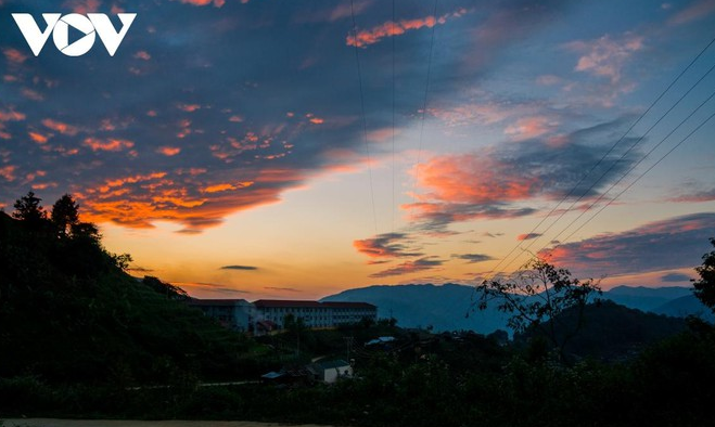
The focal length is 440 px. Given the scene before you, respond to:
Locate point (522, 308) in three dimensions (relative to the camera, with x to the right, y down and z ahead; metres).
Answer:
(9.97, 5.75, 26.33)

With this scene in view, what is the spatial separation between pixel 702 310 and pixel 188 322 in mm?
65693

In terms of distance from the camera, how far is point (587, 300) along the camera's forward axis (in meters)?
25.4

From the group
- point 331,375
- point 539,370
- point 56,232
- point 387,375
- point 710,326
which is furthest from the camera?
point 56,232

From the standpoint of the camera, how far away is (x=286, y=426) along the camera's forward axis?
1558cm

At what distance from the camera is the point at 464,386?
1663cm

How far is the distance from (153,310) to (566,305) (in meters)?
62.7

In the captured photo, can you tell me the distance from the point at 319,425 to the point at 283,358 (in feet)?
193

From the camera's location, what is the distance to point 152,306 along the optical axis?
2816 inches

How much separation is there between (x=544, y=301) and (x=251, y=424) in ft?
60.3

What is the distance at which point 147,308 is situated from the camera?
228ft

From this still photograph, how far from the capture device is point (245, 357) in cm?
6217

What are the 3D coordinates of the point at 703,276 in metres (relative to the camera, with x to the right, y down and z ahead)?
(22.39, 4.12, 27.98)

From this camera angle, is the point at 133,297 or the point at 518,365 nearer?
the point at 518,365

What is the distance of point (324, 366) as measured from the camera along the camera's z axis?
63076 millimetres

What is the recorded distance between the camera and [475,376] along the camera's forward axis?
1684 cm

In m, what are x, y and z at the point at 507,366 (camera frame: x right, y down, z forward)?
(5.63, 5.77, 16.37)

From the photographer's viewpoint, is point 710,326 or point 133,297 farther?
point 133,297

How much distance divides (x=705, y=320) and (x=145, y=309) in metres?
69.2

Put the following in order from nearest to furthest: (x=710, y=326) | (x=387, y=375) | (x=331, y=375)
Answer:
(x=387, y=375), (x=710, y=326), (x=331, y=375)

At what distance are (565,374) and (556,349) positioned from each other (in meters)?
3.82

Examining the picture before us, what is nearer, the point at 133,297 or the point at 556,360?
the point at 556,360

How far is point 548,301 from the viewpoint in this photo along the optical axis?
26178mm
